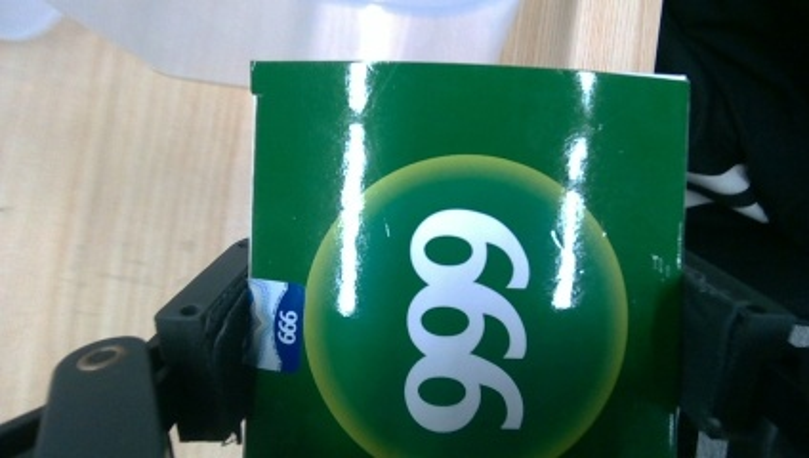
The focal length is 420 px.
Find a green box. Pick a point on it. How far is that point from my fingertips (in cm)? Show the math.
Where the fingertips would meet: at (440, 256), depth ≈ 11.4 cm
Green box: at (470, 186), depth ≈ 7.1 cm
Ahead = object depth − fingertip depth = 7.1 − 11.4 = -4.3 cm
Right of the fingertips ≈ 0.2 cm
Down from the fingertips ≈ -1.5 cm
Straight-line distance = √(ahead² + right² + down²) = √((-4.3)² + 0.2² + (-1.5)²) = 4.6 cm
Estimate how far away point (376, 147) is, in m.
0.07
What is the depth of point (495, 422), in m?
0.07
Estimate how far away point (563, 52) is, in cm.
18.7
